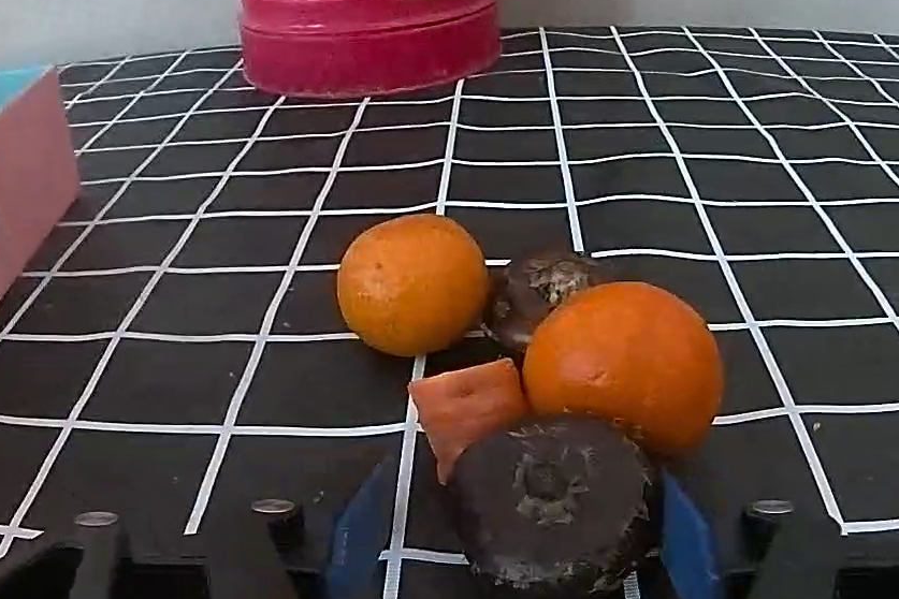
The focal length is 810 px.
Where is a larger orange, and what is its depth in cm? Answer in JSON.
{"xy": [625, 353], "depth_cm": 15.4}
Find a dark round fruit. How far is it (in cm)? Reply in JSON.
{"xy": [553, 499], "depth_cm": 13.0}
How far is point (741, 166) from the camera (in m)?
0.308
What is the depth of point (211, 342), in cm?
21.4
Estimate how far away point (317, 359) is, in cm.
20.8
